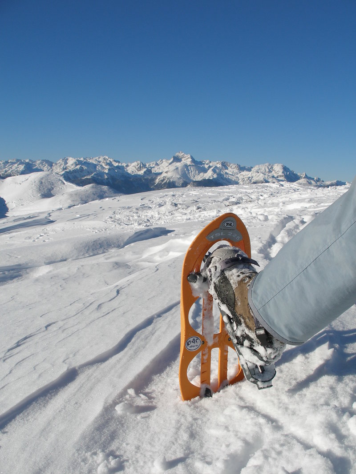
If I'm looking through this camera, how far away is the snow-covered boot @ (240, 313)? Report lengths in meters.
Approximately 0.688 meters.

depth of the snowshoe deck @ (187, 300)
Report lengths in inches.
Approximately 33.7 inches.

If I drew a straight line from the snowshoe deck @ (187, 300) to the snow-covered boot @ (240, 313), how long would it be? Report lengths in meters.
Approximately 0.192 meters.

